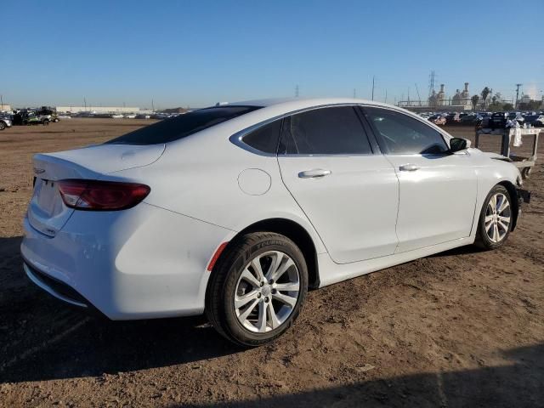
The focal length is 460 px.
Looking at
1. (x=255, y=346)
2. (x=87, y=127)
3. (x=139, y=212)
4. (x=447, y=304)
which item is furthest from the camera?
(x=87, y=127)

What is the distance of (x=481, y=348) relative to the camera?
3.10m

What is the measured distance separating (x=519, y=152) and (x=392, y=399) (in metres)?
17.1

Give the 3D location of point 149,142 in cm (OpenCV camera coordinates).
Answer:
(-86, -43, 324)

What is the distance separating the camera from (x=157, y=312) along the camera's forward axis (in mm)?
2758

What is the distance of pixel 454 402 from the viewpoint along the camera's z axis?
2549 millimetres

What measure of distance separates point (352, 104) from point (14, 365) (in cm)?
309

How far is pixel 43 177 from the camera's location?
10.1 feet

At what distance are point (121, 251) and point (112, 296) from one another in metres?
0.28

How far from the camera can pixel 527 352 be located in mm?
3049

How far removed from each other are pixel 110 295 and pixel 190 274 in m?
0.46

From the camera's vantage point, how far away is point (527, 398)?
2570 millimetres

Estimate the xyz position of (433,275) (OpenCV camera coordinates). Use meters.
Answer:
(1.54, 0.69, 4.43)

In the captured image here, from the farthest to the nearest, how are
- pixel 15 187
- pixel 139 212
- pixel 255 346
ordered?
pixel 15 187 > pixel 255 346 > pixel 139 212

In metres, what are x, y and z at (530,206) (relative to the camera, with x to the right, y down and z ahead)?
(4.16, 0.03, 7.44)

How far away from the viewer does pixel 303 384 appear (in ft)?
8.96

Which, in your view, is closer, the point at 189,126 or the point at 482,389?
the point at 482,389

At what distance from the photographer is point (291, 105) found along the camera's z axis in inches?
138

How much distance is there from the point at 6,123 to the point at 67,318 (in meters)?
41.4

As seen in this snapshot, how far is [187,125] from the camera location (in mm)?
3457

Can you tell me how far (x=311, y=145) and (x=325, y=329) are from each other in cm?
136

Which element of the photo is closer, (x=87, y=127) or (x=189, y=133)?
(x=189, y=133)
